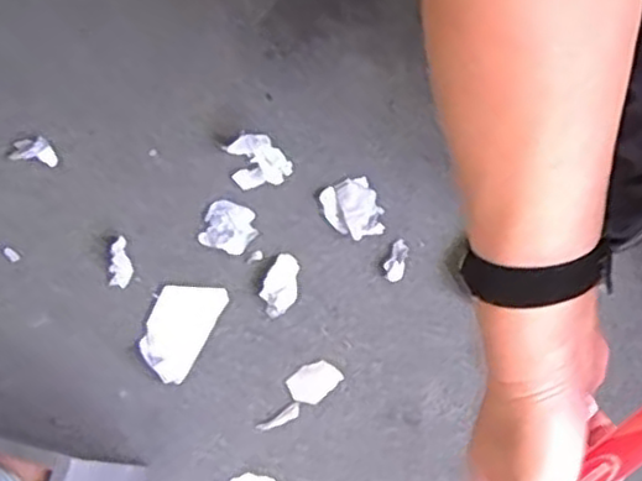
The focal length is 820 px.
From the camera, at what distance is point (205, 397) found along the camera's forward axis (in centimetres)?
114.9

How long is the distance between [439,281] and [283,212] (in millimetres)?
246

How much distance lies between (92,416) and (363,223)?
17.53 inches

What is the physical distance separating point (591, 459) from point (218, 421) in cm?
78.6

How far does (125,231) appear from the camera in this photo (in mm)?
1224

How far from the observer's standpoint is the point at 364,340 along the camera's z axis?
113.9 cm

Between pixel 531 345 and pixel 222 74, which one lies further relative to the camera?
pixel 222 74

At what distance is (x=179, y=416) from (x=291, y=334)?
182mm

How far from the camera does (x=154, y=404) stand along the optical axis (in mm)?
1159

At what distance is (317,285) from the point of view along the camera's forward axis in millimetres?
1166

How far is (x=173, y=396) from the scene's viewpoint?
115.8cm

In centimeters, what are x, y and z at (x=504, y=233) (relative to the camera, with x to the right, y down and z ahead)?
(8.3, -0.3, 36.3)

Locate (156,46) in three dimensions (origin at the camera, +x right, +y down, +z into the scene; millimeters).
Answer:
(-249, -302, 1336)

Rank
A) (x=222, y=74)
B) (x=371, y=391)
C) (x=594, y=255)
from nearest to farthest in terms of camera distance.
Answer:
(x=594, y=255) → (x=371, y=391) → (x=222, y=74)

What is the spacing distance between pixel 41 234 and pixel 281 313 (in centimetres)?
36.9

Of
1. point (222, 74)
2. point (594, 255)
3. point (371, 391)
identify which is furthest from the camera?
point (222, 74)

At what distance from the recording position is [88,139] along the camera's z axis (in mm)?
1292

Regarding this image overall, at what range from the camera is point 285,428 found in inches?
44.22

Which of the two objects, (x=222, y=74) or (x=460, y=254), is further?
(x=222, y=74)

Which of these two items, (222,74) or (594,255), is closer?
(594,255)

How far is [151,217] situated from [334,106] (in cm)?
31.0

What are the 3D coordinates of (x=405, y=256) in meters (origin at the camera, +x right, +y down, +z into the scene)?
(0.122, 0.023, 1.162)

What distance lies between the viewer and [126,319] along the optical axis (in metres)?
1.194
